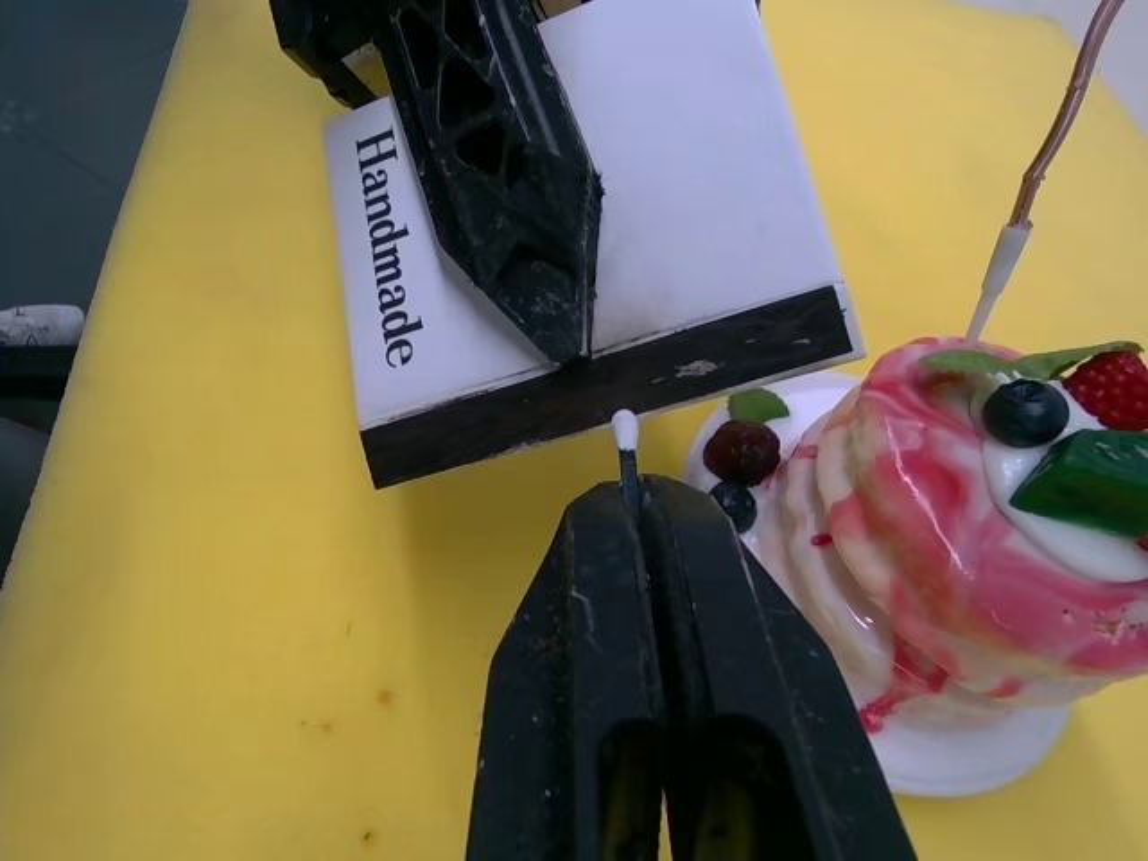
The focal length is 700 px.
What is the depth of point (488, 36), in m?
0.115
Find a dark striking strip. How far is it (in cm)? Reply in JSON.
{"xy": [791, 332], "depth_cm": 10.9}
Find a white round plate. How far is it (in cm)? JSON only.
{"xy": [946, 763], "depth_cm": 17.0}
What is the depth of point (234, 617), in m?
0.157
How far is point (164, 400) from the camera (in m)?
0.179
